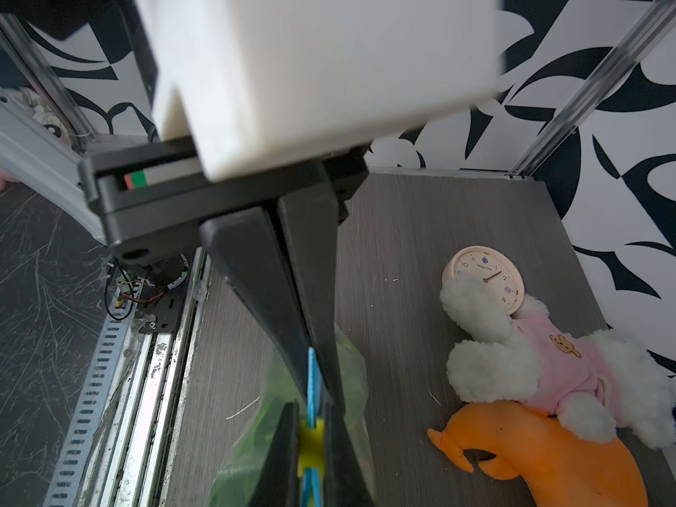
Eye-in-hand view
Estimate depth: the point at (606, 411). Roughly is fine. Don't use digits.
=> thirty-four centimetres
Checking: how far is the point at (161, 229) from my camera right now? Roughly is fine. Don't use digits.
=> eight centimetres
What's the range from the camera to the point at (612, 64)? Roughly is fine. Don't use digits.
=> fifty-three centimetres
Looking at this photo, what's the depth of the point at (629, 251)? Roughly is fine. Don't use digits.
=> fifty-one centimetres
